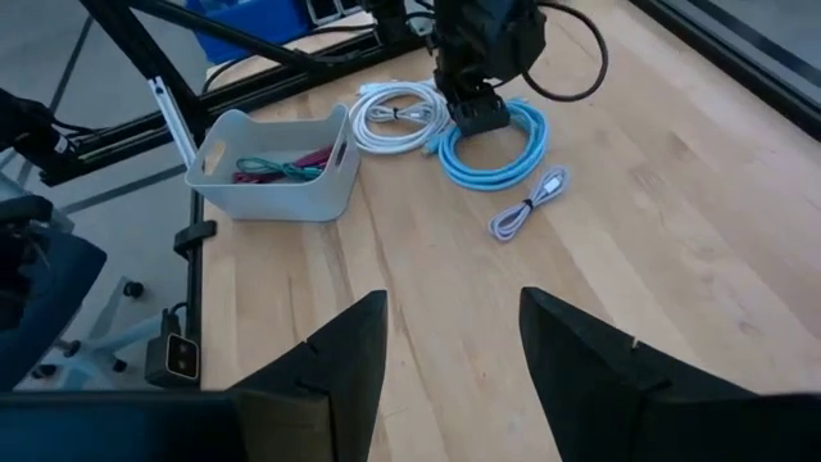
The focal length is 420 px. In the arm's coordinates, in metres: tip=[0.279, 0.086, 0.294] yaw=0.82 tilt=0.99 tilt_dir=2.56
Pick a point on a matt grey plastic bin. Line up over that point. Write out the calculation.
Matt grey plastic bin: pixel (312, 200)
Spot straight below the gripper: (516, 454)
Gap right in the image: about -0.199 m
Gap up in the image: about 0.270 m
Image right, in the arm's axes = (cos(yaw), sin(yaw)) = (cos(0.82), sin(0.82)) = (0.682, 0.731)
Image up, in the arm's axes = (-sin(yaw), cos(yaw)) = (-0.731, 0.682)
Move = gap right * image right + gap up * image up = -0.199 * (0.682, 0.731) + 0.270 * (-0.731, 0.682) = (-0.333, 0.039) m
Goal = tip + move = (0.279, 0.086) + (-0.333, 0.039) = (-0.054, 0.125) m
Distance to move = sqrt((-0.333)^2 + 0.039^2) = 0.335 m
Lined up before moving (within 0.02 m)? 0.335 >= 0.02, so no
